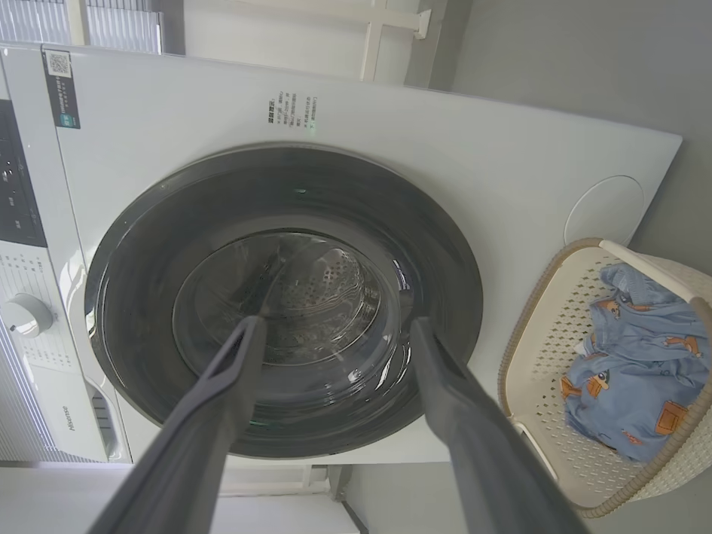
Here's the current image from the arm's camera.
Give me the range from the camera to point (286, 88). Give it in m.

0.342

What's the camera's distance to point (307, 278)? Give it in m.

0.491

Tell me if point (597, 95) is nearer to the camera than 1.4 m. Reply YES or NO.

YES.

